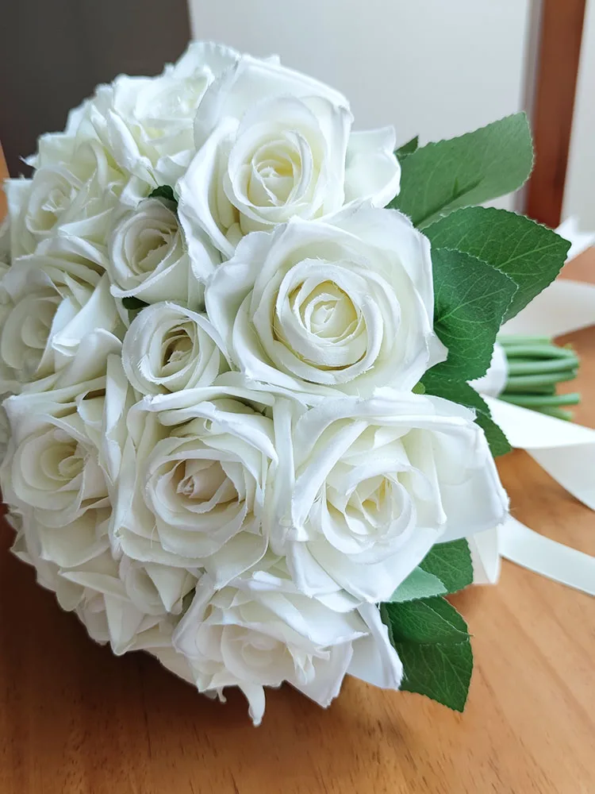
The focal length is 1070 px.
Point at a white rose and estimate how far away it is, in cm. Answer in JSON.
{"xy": [377, 489], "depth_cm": 35.9}
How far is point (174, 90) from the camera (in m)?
0.418
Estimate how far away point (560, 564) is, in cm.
48.4
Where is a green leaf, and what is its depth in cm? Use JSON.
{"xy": [504, 248], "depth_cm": 39.3}
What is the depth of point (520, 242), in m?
0.392
